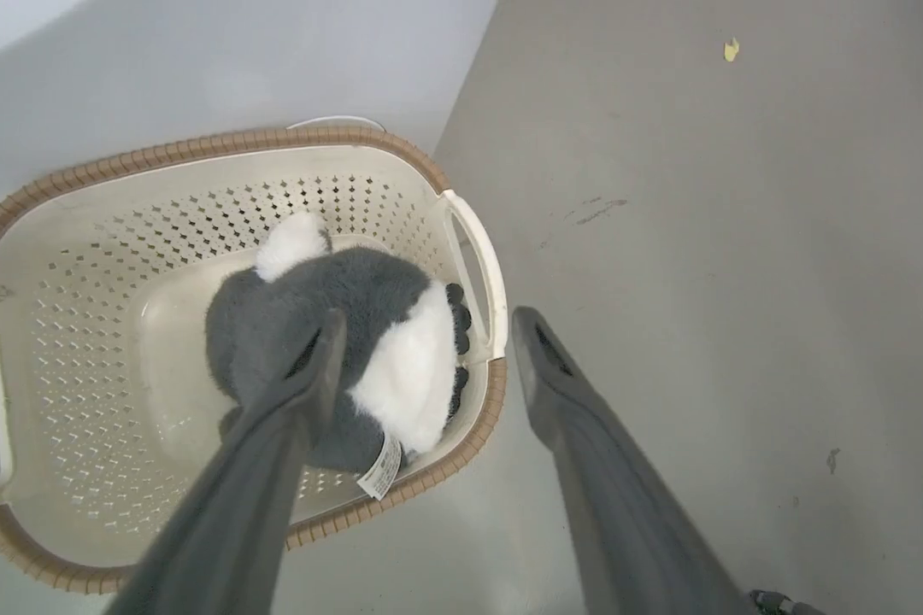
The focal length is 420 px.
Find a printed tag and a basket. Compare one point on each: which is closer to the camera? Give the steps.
Printed tag: at (376, 481), depth ≈ 22.4 cm
Basket: at (98, 257), depth ≈ 29.9 cm
Depths: 22.4 < 29.9
Closer to the camera: printed tag
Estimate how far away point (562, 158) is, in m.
0.49
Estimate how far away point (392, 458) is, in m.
0.23
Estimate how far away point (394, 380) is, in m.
0.23
